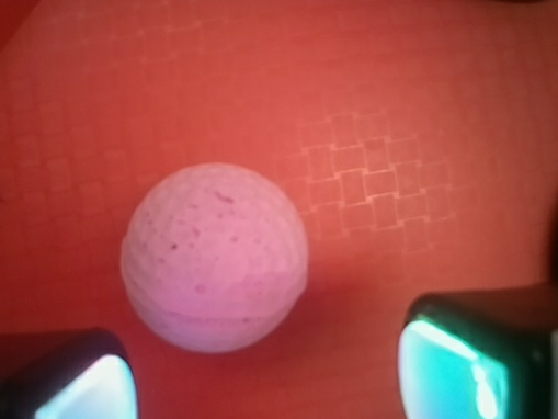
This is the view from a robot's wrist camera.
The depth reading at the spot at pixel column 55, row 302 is 0.108 m.
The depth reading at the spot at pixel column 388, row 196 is 0.119 m.
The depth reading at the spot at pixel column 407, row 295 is 0.118 m.
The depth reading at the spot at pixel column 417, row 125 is 0.121 m.
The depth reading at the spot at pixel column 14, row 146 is 0.110 m.
